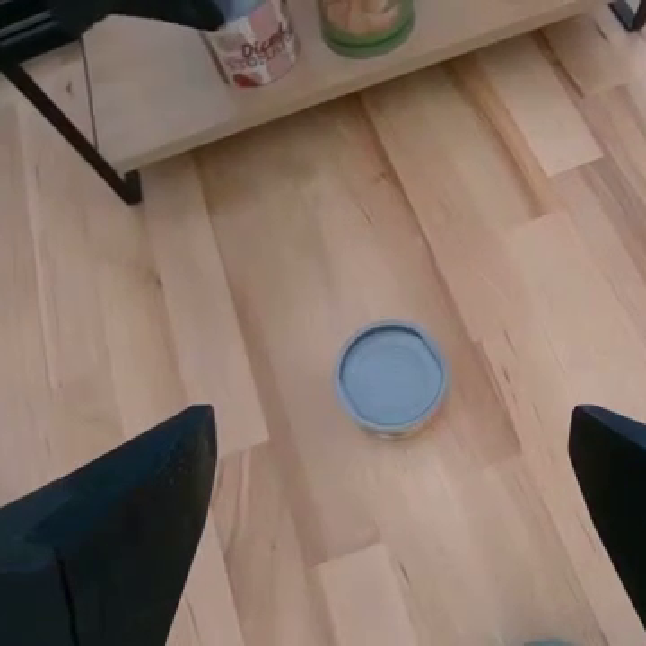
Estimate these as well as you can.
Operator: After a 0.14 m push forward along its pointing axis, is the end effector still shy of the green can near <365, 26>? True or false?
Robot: true
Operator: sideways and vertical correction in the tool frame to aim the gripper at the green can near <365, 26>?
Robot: right by 0.001 m / up by 0.107 m
